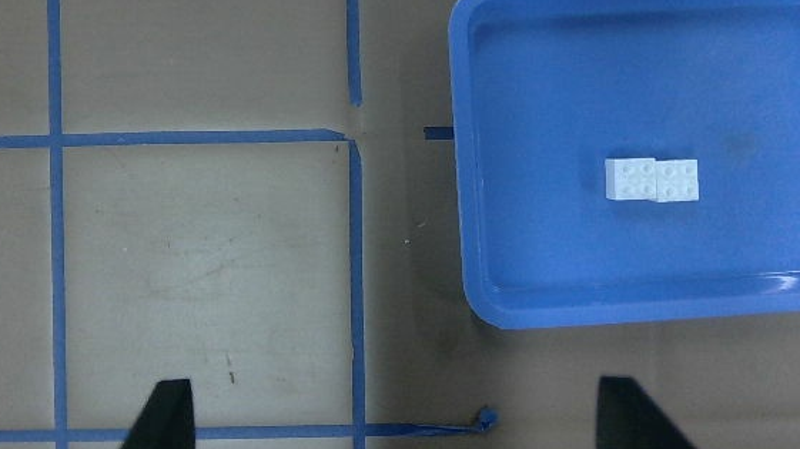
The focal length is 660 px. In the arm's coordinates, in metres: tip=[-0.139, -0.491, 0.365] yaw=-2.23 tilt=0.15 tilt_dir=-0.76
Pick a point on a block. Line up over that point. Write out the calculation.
Block: pixel (631, 177)
Spot straight below the gripper: (361, 235)
Gap right in the picture ≈ 0.211 m
Gap up in the picture ≈ 0.043 m
Picture right, in the arm's axes = (cos(yaw), sin(yaw)) = (cos(-2.23), sin(-2.23)) = (-0.612, -0.790)
Picture up, in the arm's axes = (-sin(yaw), cos(yaw)) = (0.790, -0.612)
Move = gap right · picture right + gap up · picture up = 0.211 · (-0.612, -0.790) + 0.043 · (0.790, -0.612) = (-0.095, -0.193) m
Goal = tip + move = (-0.139, -0.491) + (-0.095, -0.193) = (-0.234, -0.684) m
Length of the move = √((-0.095)² + (-0.193)²) = 0.215 m
Lined up already (within 0.02 m)? 0.215 ≥ 0.02, so no
